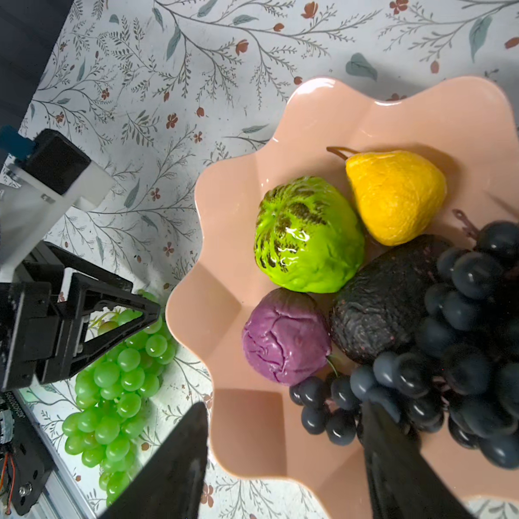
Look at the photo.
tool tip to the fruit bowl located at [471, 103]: 17.2 centimeters
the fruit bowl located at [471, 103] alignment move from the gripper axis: right by 10.1 centimeters and up by 8.5 centimeters
